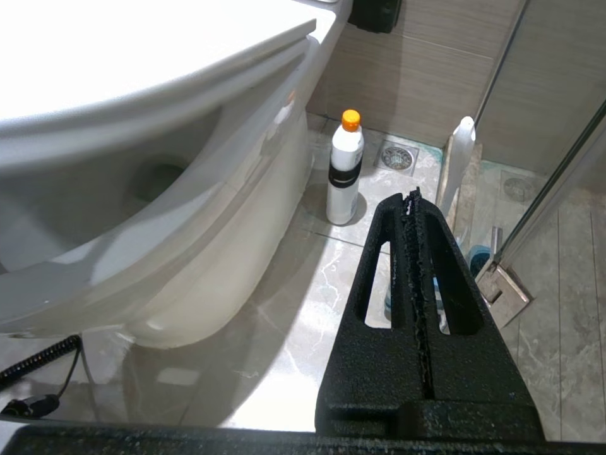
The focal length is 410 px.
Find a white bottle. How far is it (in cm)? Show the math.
Location: (346, 141)
Opposite edges: (329, 165), (360, 169)
Span in the image = sqrt((360 - 329)^2 + (169 - 165)^2) = 31 px
Physical span ≈ 5.9 cm
Depth = focal length * physical span / span in the image = 410 * 5.9 / 31 = 78.0 cm
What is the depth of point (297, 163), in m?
0.843
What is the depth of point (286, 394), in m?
0.692
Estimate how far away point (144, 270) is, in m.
0.394
